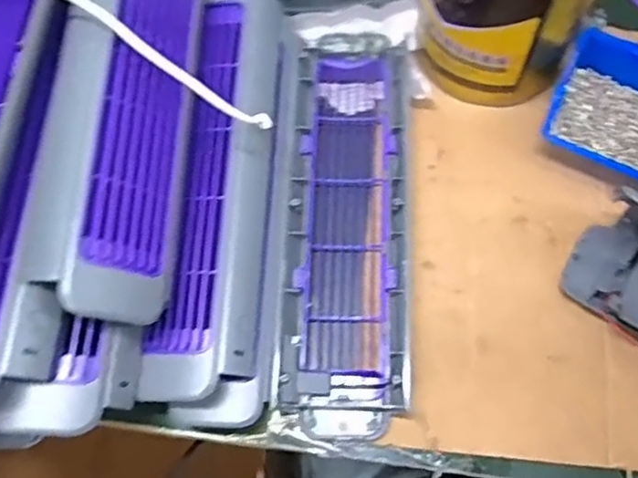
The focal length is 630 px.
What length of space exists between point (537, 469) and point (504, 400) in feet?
0.150

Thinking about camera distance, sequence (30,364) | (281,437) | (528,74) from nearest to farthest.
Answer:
(30,364) → (281,437) → (528,74)

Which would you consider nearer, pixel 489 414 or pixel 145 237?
pixel 145 237

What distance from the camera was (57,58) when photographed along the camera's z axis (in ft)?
1.236

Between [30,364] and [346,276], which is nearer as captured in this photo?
[30,364]

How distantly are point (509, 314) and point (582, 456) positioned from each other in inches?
3.89

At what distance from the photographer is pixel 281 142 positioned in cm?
43.7

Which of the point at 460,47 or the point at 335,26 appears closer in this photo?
the point at 460,47

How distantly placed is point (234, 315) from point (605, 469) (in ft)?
0.817

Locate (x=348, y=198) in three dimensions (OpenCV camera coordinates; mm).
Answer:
(21, -29, 446)

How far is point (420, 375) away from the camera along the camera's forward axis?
0.411 metres

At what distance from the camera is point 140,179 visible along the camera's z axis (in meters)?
0.369

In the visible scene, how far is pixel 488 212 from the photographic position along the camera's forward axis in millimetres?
440

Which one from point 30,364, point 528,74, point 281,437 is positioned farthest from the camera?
point 528,74

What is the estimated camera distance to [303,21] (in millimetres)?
490

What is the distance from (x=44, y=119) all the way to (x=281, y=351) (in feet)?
0.633

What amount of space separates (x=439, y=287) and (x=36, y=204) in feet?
0.829

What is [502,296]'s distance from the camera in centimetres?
42.4

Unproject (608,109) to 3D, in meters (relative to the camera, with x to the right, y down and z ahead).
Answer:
(0.211, -0.094, 0.452)

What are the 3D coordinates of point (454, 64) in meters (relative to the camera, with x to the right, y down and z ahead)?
(0.096, -0.123, 0.443)

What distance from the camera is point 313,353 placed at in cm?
41.5

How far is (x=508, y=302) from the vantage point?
422 millimetres

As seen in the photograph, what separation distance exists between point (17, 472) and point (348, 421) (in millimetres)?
804
